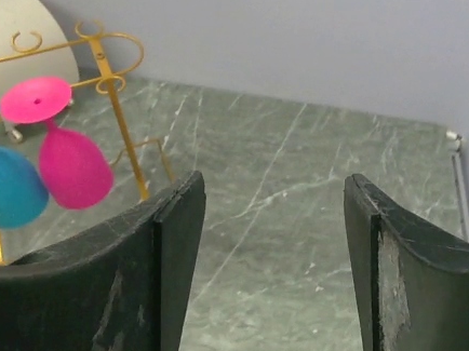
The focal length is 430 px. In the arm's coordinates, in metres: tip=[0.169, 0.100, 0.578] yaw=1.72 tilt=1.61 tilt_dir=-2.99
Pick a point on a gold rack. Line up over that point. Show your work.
Gold rack: at (105, 77)
Going straight down, the gripper lands: below the picture
Error right in the picture: about -0.208 m
Error up in the picture: about 0.301 m
Picture right, in the arm's axes = (cos(yaw), sin(yaw)) = (cos(1.72), sin(1.72)) = (-0.149, 0.989)
Picture up, in the arm's axes = (-sin(yaw), cos(yaw)) = (-0.989, -0.149)
Move = error right * picture right + error up * picture up = -0.208 * (-0.149, 0.989) + 0.301 * (-0.989, -0.149) = (-0.267, -0.251) m
Goal = tip + move = (0.169, 0.100) + (-0.267, -0.251) = (-0.098, -0.151) m
Distance to move = sqrt((-0.267)^2 + (-0.251)^2) = 0.366 m
Already lined up (within 0.02 m)? 0.366 >= 0.02, so no
